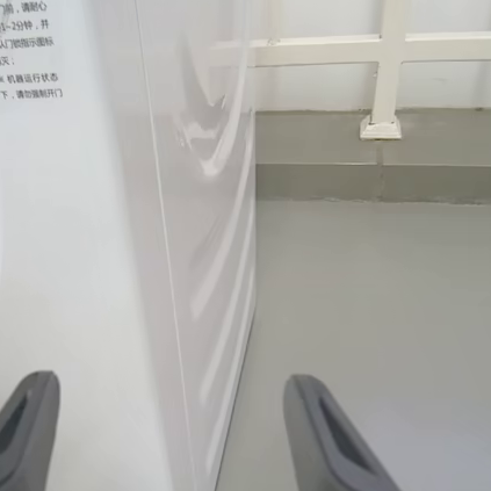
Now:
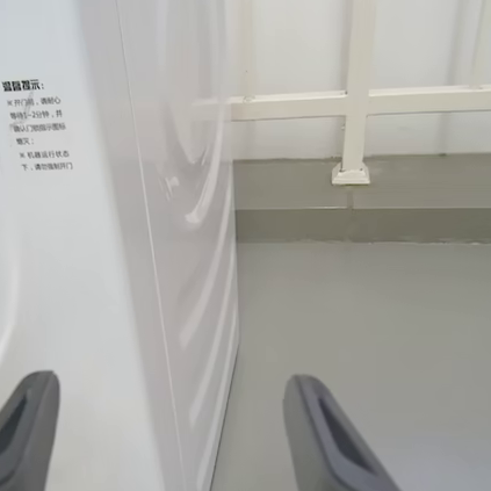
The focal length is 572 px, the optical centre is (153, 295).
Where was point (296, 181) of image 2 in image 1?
[321, 135]
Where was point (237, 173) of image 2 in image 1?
[258, 124]
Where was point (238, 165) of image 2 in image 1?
[260, 116]
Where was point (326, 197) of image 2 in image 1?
[354, 153]
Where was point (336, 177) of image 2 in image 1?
[364, 130]
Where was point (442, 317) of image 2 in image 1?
[475, 285]
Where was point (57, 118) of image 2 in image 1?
[42, 31]
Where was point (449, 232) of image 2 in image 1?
[485, 193]
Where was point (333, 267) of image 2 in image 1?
[358, 229]
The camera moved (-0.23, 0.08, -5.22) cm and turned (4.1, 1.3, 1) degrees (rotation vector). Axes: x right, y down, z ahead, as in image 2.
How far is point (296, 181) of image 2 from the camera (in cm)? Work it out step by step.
Match in image 1: (321, 135)
Lens distortion: small
Corrected for the turn = (321, 135) rotated by (-4.1, -1.3, -1) degrees = (302, 176)
Shift in x = 302 − 296 = 6 px, too small to triangulate
Depth by eye ≈ 111.2 cm
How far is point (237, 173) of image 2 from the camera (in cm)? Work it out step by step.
Match in image 1: (258, 124)
Lens distortion: small
Corrected for the turn = (258, 124) rotated by (-4.1, -1.3, -1) degrees = (240, 167)
Shift in y = 167 − 173 = -6 px, too small to triangulate
Depth by eye ≈ 117.0 cm
